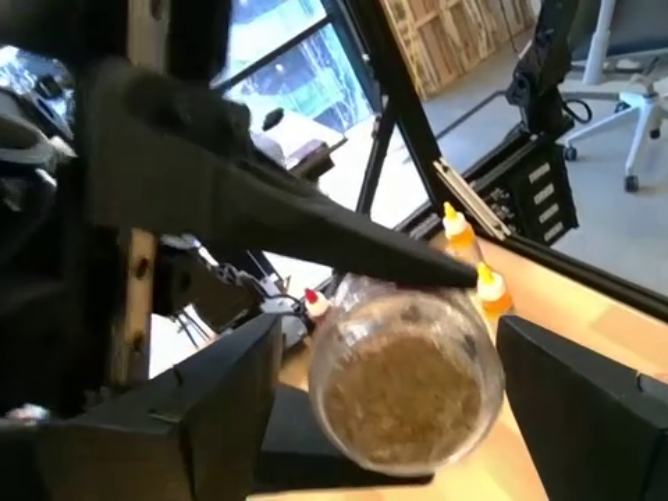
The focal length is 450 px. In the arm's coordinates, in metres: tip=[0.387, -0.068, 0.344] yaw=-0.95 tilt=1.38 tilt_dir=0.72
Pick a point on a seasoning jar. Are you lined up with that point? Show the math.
Seasoning jar: at (405, 373)
Where the gripper would land, going straight down: (388, 333)
Offset right in the image: about 0.005 m
Offset up in the image: about -0.022 m
Image right, in the arm's axes = (cos(yaw), sin(yaw)) = (cos(-0.95), sin(-0.95)) = (0.582, -0.813)
Image up, in the arm's axes = (-sin(yaw), cos(yaw)) = (0.813, 0.582)
Move = offset right * image right + offset up * image up = 0.005 * (0.582, -0.813) + (-0.022) * (0.813, 0.582) = (-0.015, -0.017) m
Goal = tip + move = (0.387, -0.068) + (-0.015, -0.017) = (0.372, -0.085) m
Distance to move = sqrt((-0.015)^2 + (-0.017)^2) = 0.023 m
Lined up (within 0.02 m)? 0.023 >= 0.02, so no
